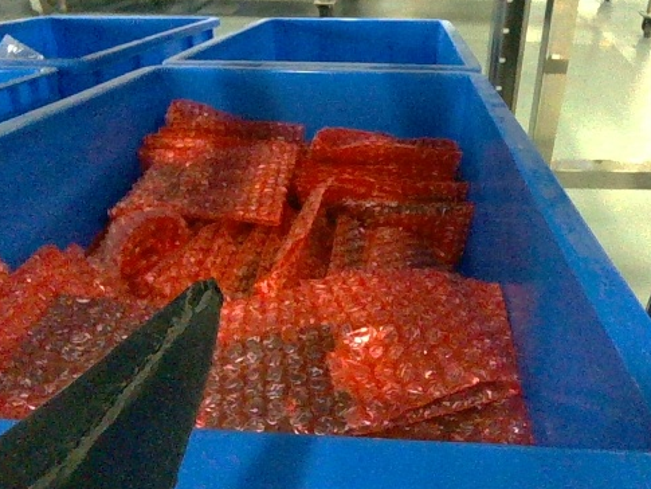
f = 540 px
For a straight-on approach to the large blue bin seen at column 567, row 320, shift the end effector 5.9 cm right and 8.1 cm down.
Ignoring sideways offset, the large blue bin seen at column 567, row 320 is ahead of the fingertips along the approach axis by 7.7 cm.
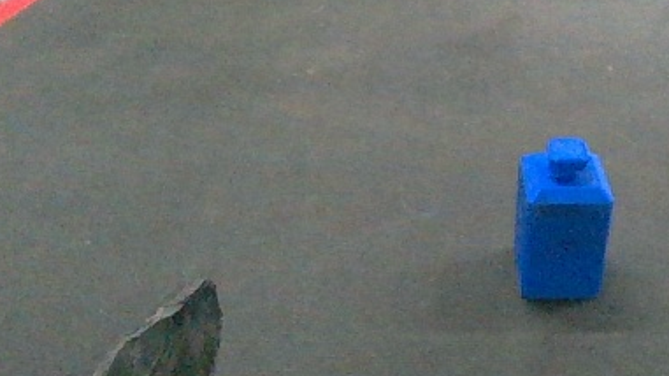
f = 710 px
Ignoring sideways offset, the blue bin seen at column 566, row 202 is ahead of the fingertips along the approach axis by 22.9 cm.
